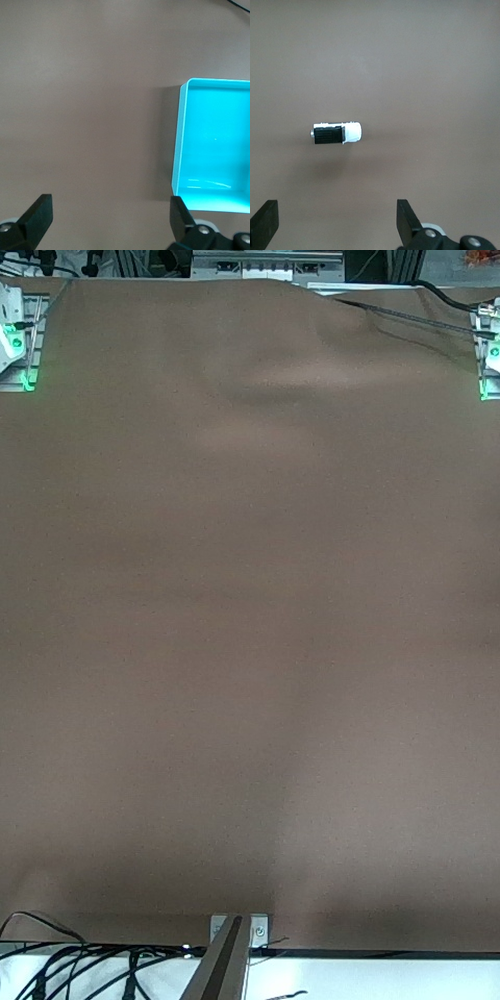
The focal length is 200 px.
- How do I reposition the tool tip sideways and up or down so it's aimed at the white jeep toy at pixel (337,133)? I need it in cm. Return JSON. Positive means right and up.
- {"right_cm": -2.4, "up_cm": 1.8}
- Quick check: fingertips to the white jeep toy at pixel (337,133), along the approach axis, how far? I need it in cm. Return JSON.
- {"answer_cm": 34.3}
